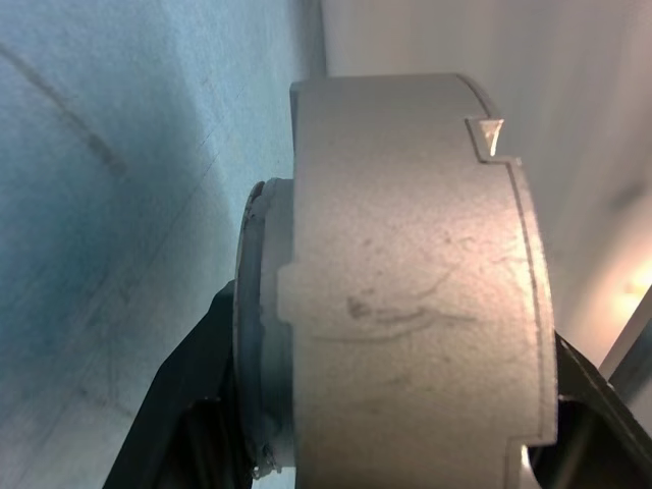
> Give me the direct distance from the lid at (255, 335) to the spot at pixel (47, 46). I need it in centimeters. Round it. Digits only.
7
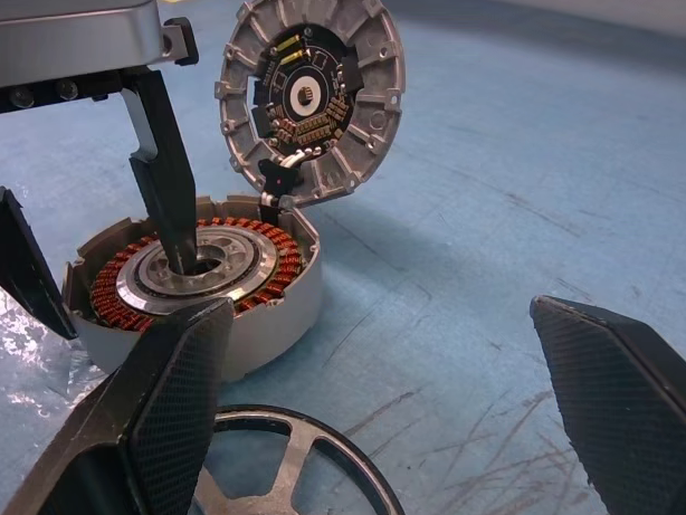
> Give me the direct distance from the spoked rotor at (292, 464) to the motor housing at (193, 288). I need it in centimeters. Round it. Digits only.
7
